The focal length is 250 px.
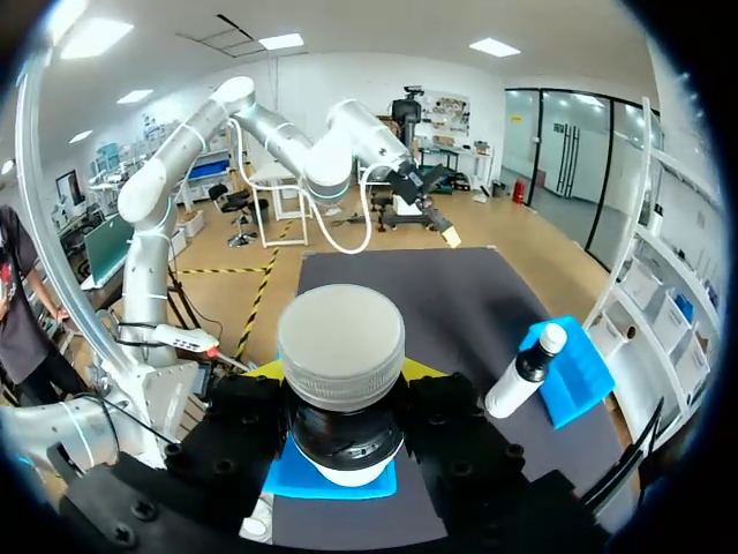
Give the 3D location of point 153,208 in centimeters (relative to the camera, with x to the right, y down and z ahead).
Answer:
(-43.0, -13.2, 37.7)

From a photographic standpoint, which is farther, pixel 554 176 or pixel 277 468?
pixel 554 176

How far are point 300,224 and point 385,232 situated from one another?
0.993m

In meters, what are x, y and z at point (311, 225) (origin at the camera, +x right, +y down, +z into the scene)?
(-0.494, -0.507, 2.728)

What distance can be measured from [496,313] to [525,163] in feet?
15.314

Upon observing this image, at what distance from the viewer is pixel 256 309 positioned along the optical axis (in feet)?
5.284

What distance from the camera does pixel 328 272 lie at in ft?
2.252

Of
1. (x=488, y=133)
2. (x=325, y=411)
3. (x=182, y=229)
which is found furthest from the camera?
(x=488, y=133)

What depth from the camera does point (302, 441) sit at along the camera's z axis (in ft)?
0.292

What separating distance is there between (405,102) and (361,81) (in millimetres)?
1981

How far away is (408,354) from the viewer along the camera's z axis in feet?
1.504

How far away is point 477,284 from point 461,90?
15.138ft

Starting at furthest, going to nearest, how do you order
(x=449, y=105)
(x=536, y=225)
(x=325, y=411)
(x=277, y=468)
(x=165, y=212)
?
(x=449, y=105), (x=536, y=225), (x=165, y=212), (x=277, y=468), (x=325, y=411)

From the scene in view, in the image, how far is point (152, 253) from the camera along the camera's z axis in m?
0.406

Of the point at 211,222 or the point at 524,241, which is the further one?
the point at 211,222

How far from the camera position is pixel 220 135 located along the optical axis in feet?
10.385

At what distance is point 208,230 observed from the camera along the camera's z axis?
2.733 meters

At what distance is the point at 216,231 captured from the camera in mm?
2687

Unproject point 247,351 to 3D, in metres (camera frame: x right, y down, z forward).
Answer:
(-0.647, 0.489, 1.308)

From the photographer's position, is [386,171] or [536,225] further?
[536,225]

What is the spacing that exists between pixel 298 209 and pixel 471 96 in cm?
387.0

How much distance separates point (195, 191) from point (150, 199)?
4183 millimetres

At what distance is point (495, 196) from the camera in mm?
3844
